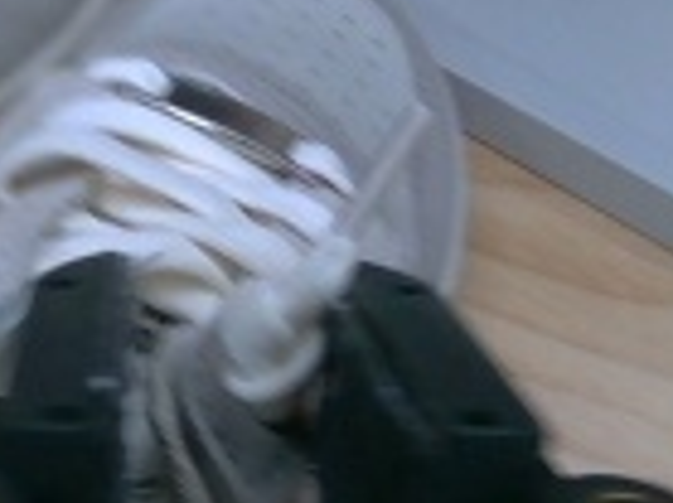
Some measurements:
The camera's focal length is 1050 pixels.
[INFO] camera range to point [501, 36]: 210 mm
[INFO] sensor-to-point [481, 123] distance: 205 mm
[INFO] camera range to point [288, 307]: 99 mm
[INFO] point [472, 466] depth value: 78 mm
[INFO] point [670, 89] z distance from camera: 210 mm
